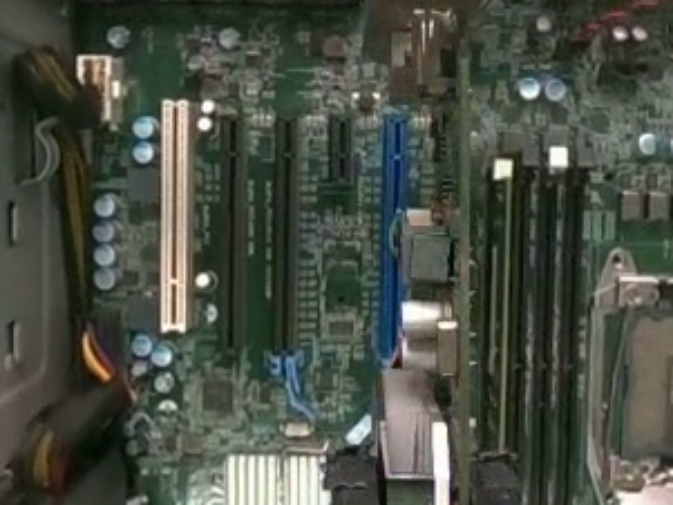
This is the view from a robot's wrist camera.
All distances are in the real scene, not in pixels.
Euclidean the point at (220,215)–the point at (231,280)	25 mm.
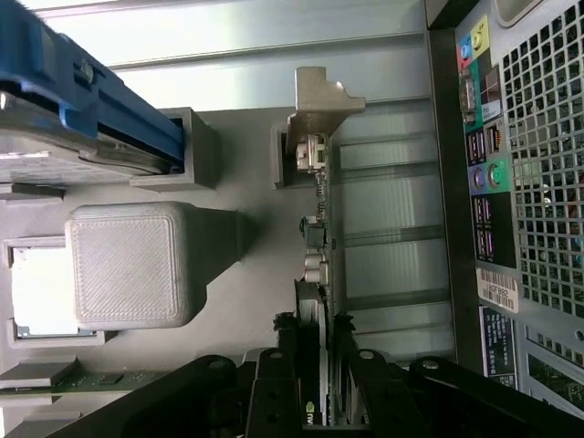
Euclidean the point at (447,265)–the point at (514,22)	130 mm.
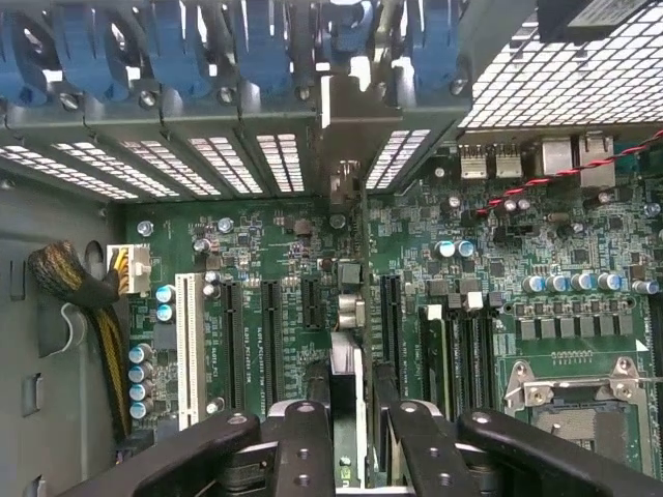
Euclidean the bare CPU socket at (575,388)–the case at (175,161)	219 mm.
